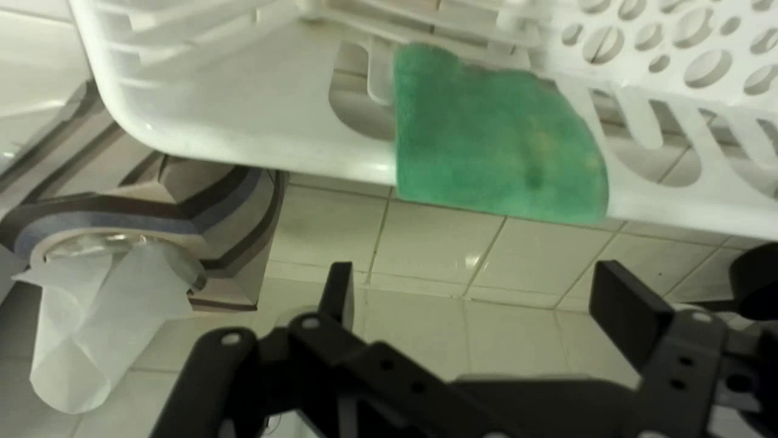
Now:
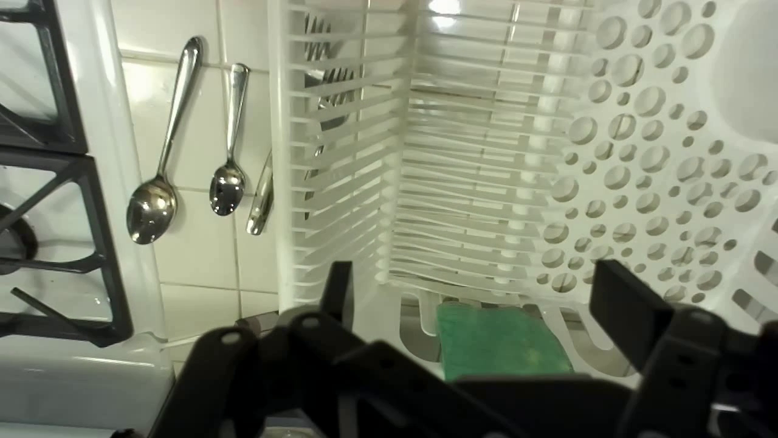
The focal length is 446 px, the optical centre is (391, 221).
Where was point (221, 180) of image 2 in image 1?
out of view
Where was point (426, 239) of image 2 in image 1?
out of view
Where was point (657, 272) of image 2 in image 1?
[753, 38]
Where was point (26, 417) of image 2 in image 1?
out of view
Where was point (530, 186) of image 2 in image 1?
out of view
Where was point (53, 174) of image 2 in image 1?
out of view
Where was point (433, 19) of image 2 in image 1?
out of view
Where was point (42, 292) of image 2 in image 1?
out of view
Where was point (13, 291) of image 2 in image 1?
out of view
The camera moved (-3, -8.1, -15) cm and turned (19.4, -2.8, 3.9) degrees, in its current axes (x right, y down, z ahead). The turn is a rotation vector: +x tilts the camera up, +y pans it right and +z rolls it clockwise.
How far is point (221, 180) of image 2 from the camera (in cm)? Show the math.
In image 1: out of view, so can't triangulate
Depth by eye: about 38.9 cm
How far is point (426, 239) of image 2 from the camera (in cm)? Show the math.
In image 1: out of view, so can't triangulate
Depth by eye: about 42.9 cm
